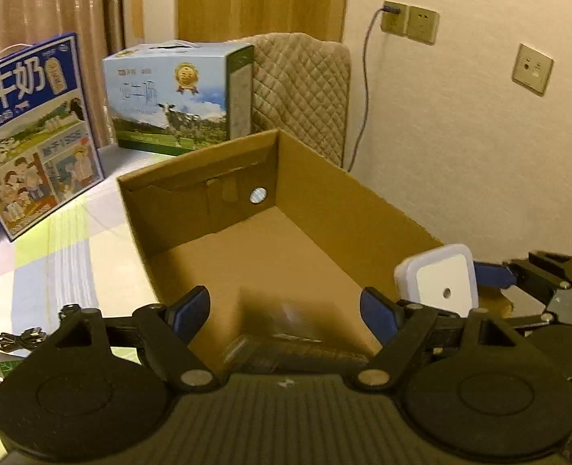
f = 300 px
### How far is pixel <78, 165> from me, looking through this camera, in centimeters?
41.7 centimeters.

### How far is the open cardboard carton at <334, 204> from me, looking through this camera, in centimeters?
33.9 centimeters.

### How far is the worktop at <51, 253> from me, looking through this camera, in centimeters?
35.0 centimeters.

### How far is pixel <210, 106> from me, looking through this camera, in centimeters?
45.4 centimeters.

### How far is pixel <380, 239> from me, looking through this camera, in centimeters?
29.6 centimeters.

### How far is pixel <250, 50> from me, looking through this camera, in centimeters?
46.8 centimeters.

